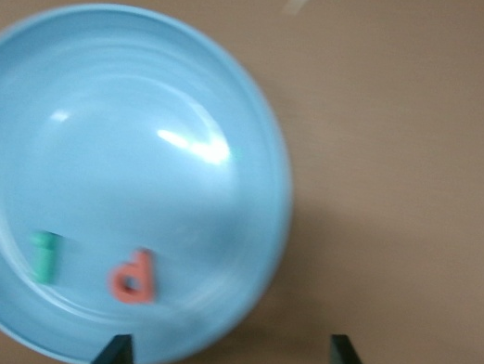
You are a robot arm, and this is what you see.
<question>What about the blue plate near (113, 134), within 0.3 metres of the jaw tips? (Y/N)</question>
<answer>Y</answer>
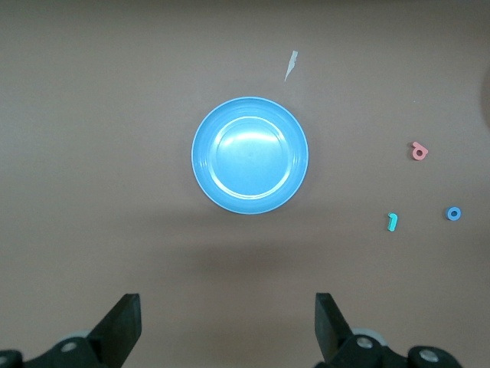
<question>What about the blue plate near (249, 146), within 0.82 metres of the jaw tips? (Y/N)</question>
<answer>Y</answer>
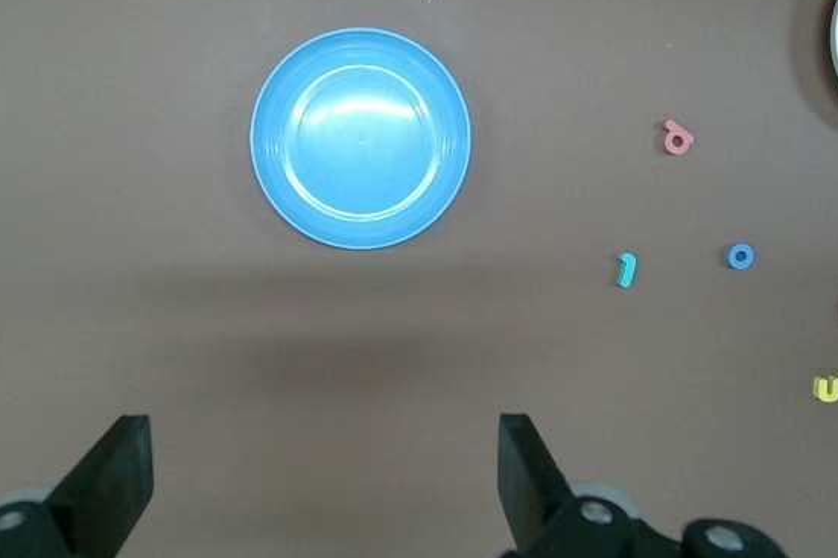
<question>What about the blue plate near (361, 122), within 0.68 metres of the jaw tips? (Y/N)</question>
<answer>Y</answer>
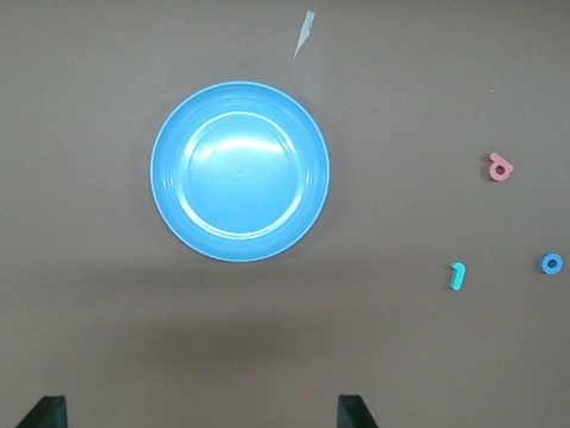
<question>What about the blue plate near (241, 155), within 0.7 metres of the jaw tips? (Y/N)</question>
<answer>Y</answer>
